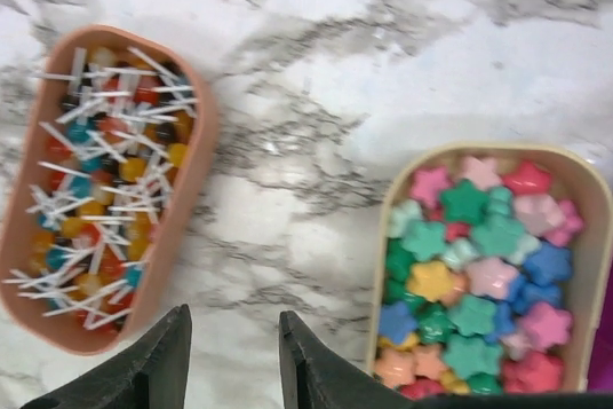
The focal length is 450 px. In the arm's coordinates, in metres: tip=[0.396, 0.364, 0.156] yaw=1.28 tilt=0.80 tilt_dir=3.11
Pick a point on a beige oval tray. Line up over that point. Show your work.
Beige oval tray: at (579, 182)
Where the gripper would land: (297, 271)
Error right in the picture ≈ 0.140 m
Error up in the picture ≈ 0.049 m
Picture right, in the arm's axes = (cos(yaw), sin(yaw)) = (cos(1.28), sin(1.28)) = (0.287, 0.958)
Picture up, in the arm's axes = (-sin(yaw), cos(yaw)) = (-0.958, 0.287)
Move = error right · picture right + error up · picture up = 0.140 · (0.287, 0.958) + 0.049 · (-0.958, 0.287) = (-0.007, 0.148) m
New position = tip + move = (0.396, 0.364) + (-0.007, 0.148) = (0.389, 0.512) m
Distance to move = √((-0.007)² + 0.148²) = 0.148 m
Lined up before moving (within 0.02 m)? 0.148 ≥ 0.02, so no
